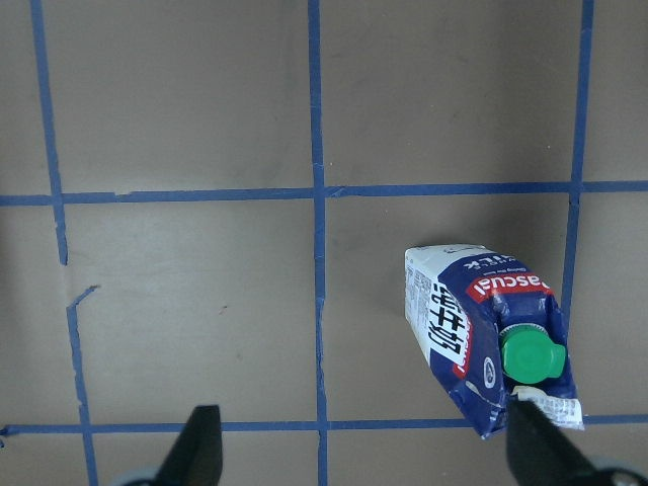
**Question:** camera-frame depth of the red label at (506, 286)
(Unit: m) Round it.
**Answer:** Estimated at 0.28 m.

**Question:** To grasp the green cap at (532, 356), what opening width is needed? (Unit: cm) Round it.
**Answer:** 4 cm

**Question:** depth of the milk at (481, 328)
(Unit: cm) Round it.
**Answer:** That's 28 cm.

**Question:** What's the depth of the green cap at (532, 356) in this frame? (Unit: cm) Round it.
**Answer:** Roughly 26 cm.

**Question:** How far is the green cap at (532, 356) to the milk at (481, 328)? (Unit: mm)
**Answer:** Just about 32 mm.

